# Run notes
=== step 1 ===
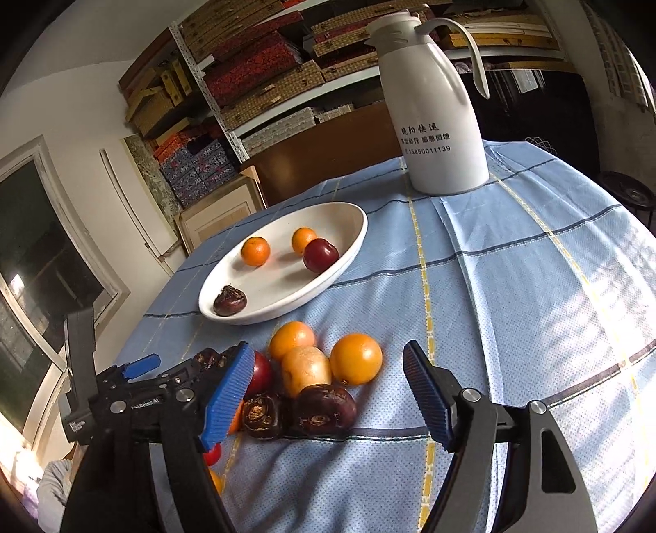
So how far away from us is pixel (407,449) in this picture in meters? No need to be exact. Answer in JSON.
{"estimate_m": 0.12}
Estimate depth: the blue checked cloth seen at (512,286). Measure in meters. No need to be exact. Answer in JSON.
{"estimate_m": 0.17}
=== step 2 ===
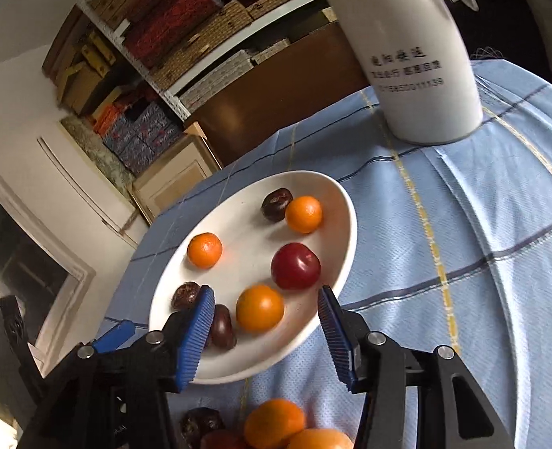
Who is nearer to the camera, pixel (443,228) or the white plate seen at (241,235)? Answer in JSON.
{"estimate": "pixel (443,228)"}
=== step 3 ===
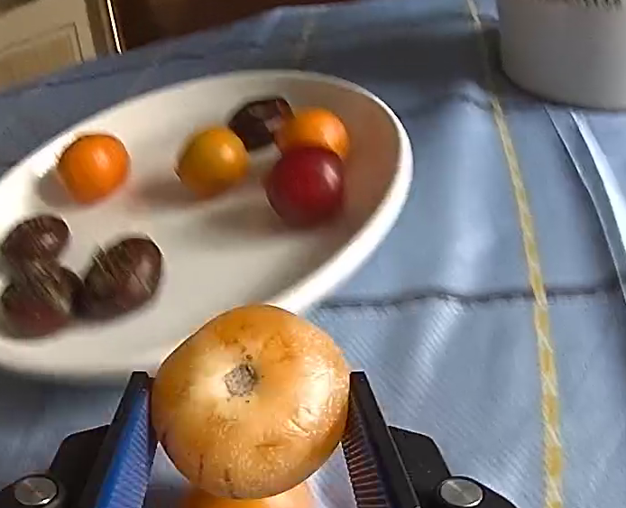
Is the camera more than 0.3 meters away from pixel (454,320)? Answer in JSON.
{"estimate": false}
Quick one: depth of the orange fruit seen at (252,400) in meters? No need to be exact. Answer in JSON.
{"estimate_m": 0.11}
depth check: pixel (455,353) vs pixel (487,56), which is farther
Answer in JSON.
{"estimate": "pixel (487,56)"}
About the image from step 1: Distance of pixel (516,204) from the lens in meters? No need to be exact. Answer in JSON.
{"estimate_m": 0.25}
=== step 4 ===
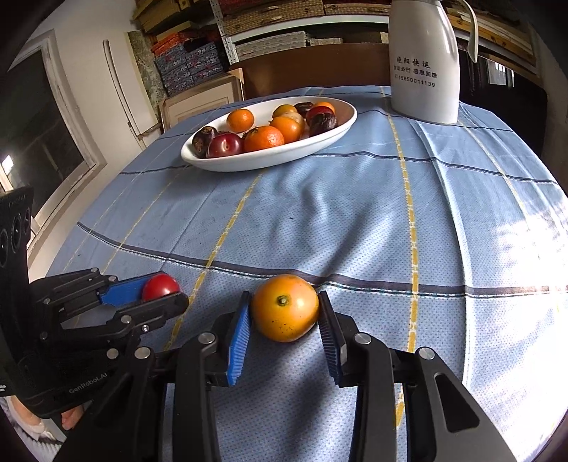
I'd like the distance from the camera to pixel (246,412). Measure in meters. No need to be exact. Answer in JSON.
{"estimate_m": 0.09}
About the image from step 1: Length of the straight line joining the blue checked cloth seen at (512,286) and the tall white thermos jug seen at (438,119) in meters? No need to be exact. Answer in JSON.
{"estimate_m": 0.24}
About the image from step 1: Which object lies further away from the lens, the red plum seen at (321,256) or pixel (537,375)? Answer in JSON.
{"estimate": "red plum seen at (321,256)"}
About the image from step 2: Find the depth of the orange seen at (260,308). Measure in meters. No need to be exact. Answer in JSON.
{"estimate_m": 0.18}
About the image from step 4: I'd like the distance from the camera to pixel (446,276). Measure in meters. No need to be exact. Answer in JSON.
{"estimate_m": 0.12}
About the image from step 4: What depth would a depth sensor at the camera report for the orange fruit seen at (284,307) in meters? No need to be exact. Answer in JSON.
{"estimate_m": 0.10}
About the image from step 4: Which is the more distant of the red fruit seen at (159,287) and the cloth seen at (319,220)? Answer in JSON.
{"estimate": "cloth"}
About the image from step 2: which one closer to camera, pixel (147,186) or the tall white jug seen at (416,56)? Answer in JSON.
{"estimate": "tall white jug seen at (416,56)"}
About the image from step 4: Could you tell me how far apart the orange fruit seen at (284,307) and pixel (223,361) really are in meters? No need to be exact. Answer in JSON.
{"estimate_m": 0.04}
